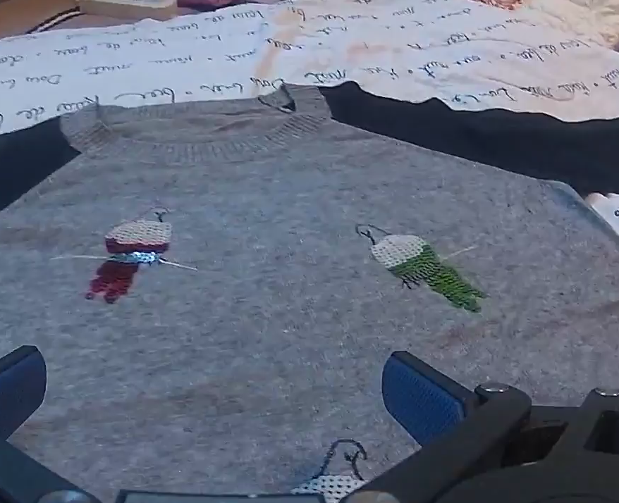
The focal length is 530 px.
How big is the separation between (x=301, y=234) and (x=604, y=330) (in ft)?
0.579

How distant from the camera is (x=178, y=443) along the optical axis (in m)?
0.181

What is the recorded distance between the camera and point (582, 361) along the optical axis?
23.1 centimetres

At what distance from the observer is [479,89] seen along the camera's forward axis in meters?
0.485

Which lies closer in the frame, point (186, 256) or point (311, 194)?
point (186, 256)

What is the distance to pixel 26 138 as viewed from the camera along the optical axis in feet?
1.071

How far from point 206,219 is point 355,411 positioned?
0.457 feet

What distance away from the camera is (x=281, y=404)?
0.661 feet

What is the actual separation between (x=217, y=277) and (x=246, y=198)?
7.1cm

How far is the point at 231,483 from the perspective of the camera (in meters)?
0.172

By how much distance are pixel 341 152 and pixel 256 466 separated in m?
0.234

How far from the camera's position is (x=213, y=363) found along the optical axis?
21.2 cm

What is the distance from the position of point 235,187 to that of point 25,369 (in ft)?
0.707

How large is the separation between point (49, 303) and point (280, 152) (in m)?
0.186

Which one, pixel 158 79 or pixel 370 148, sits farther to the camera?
pixel 158 79

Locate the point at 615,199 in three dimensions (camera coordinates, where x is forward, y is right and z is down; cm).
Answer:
(34.5, 23.2, -3.5)

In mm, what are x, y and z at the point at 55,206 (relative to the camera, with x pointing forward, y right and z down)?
(277, -145, -25)

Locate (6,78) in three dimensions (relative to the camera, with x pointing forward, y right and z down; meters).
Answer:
(0.411, -0.277, -0.162)

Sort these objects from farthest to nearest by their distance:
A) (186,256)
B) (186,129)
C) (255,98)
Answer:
(255,98)
(186,129)
(186,256)

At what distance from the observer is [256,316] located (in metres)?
0.235

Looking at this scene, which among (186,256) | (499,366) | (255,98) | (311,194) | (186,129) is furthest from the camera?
(255,98)

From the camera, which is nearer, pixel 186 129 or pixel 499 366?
pixel 499 366

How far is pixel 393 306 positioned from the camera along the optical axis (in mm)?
250
